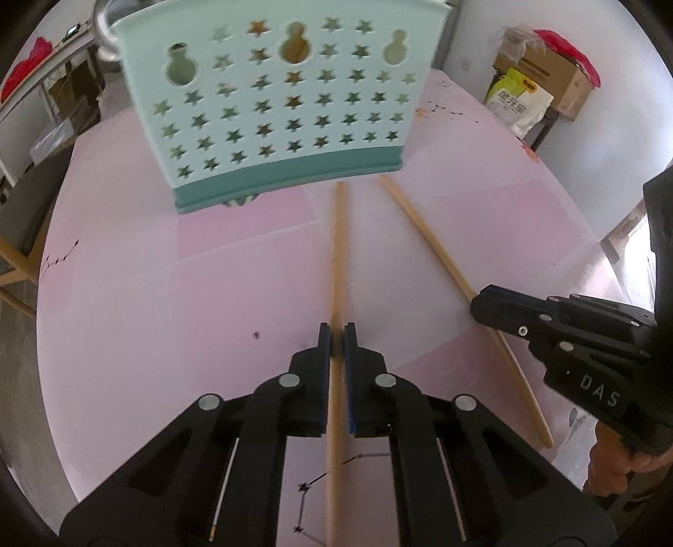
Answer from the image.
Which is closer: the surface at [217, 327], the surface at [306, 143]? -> Going with the surface at [217, 327].
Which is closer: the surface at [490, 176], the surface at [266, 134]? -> Going with the surface at [266, 134].
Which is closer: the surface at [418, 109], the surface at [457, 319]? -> Going with the surface at [457, 319].
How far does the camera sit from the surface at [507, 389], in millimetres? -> The camera is 123 millimetres from the surface at [507, 389].
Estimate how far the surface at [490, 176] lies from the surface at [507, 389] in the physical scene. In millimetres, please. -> Somewhere around 206 millimetres.
